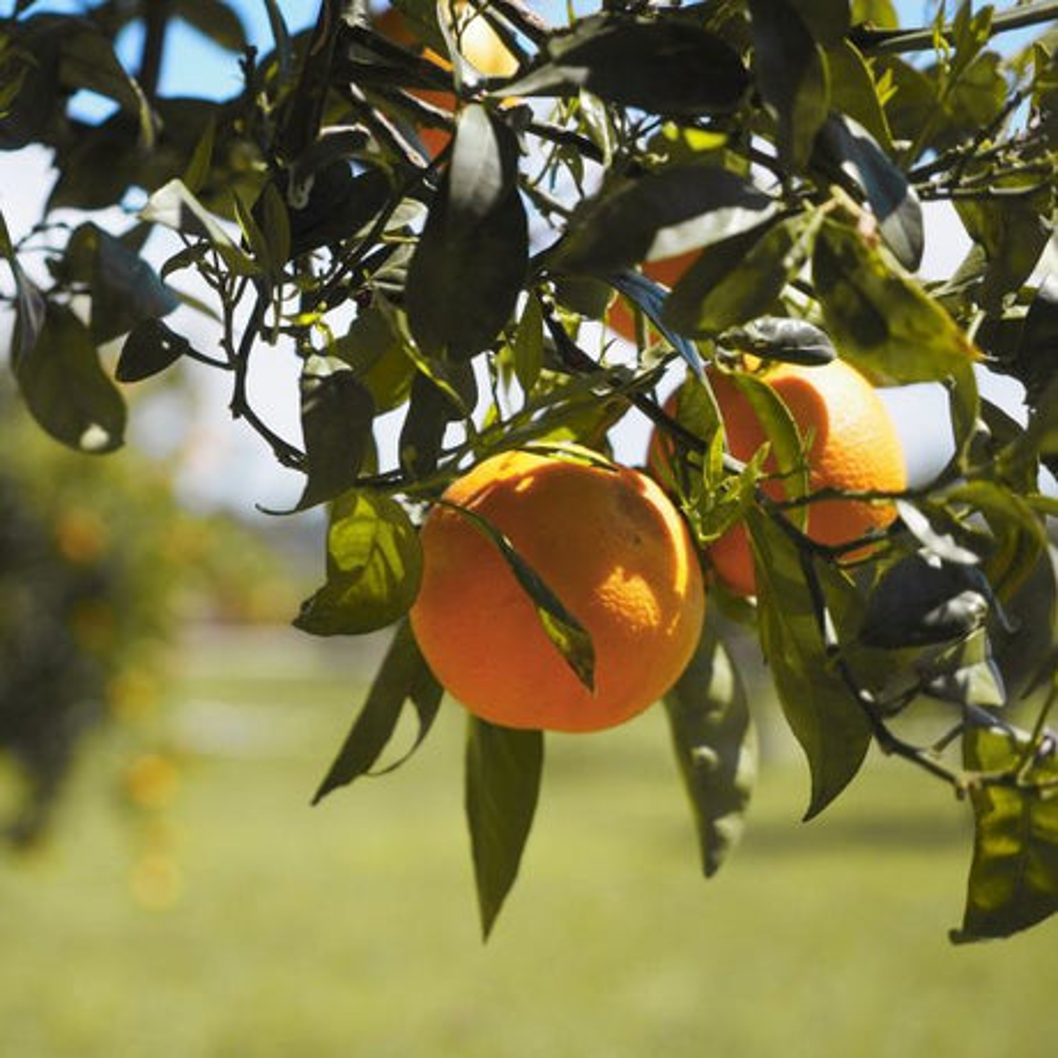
Input: Which has the lower depth value, the spot at [872, 198] or the ripe orange at [587, 576]?
Output: The spot at [872, 198].
Input: Report the depth value at the green leaf at [806, 665].
Output: 656 mm.
Input: Find the distance between the spot at [783, 54] and the camera.
Output: 553 mm.
